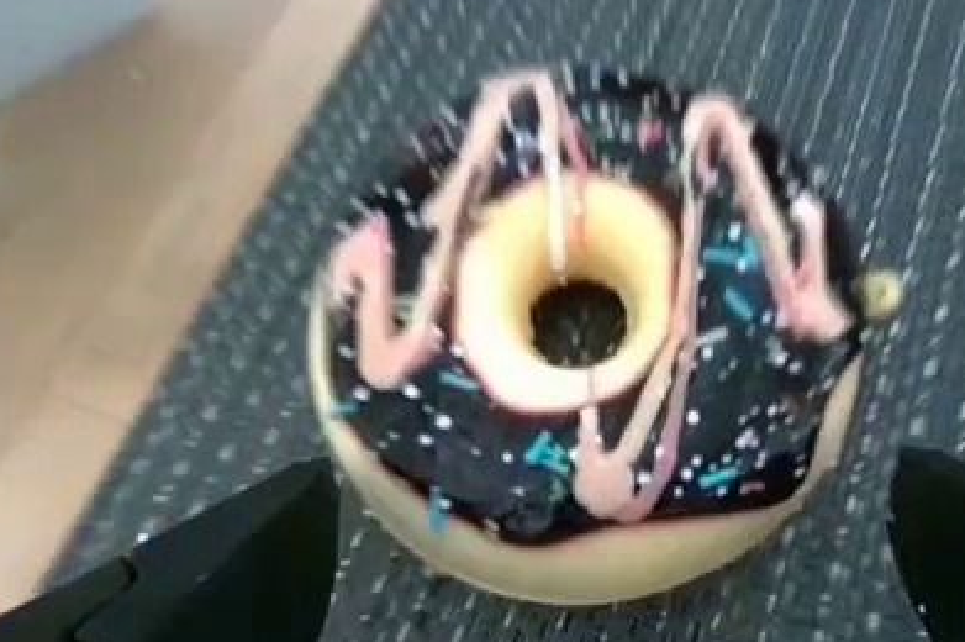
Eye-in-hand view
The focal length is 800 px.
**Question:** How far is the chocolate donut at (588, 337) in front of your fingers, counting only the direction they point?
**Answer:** The gripper's remaining advance to be level with the chocolate donut at (588, 337) is 3.6 centimeters.

